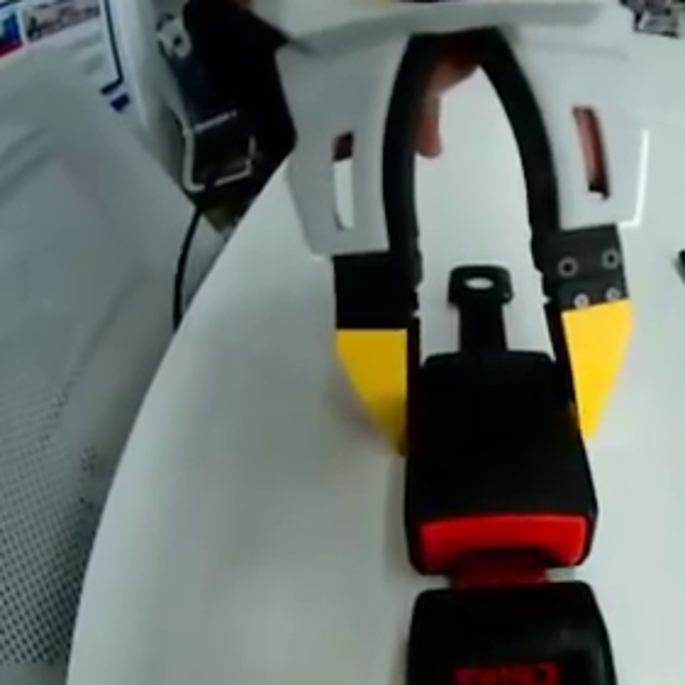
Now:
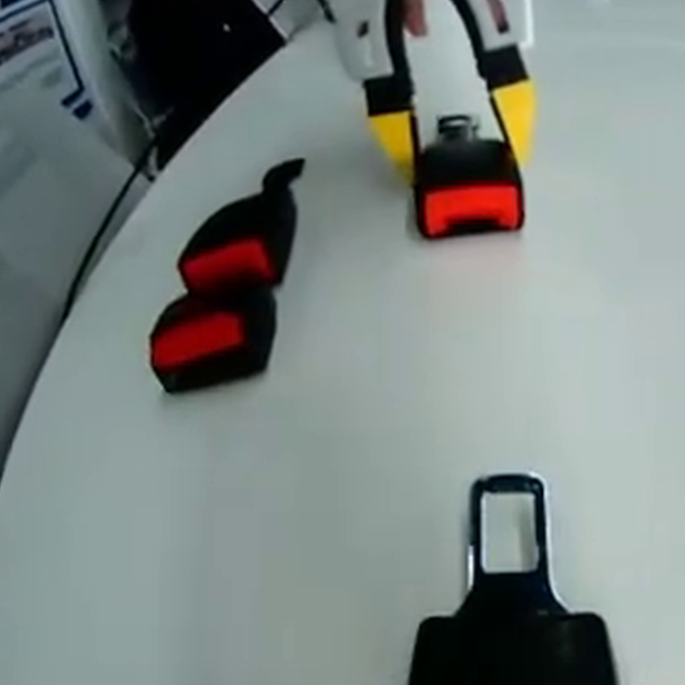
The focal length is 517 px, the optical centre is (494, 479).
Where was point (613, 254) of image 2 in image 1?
out of view
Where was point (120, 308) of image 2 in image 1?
[221, 487]
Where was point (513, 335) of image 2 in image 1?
out of view
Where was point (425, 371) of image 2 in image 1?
out of view
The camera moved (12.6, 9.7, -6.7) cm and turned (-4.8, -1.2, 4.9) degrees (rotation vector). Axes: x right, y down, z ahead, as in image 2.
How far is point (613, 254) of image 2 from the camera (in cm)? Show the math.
Match in image 1: out of view, so can't triangulate
Depth by eye ≈ 21.5 cm
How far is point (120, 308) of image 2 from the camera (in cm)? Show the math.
Match in image 1: (221, 487)
Lens distortion: too large to triangulate
Depth by eye ≈ 23.2 cm
